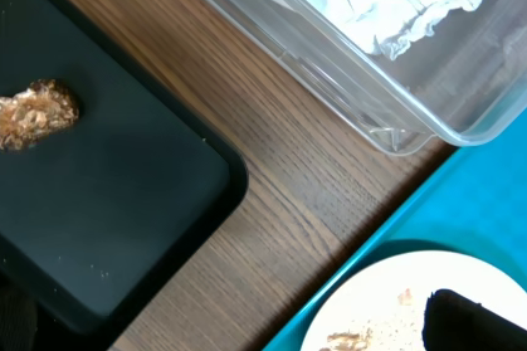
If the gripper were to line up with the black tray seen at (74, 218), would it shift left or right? Going by the photo, left.
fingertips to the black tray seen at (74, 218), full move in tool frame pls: In the gripper's own frame, the offset from the fingertips to the black tray seen at (74, 218) is 0.114 metres to the left, 0.096 metres down and 0.177 metres forward.
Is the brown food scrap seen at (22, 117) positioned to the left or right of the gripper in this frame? Looks like left.
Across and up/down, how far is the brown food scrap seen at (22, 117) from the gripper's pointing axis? Move 0.140 metres to the left and 0.022 metres down.
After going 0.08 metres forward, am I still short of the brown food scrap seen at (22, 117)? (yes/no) yes
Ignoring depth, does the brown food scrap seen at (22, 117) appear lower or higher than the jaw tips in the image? In the image, the brown food scrap seen at (22, 117) appears higher than the jaw tips.
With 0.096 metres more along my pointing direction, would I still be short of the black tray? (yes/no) yes
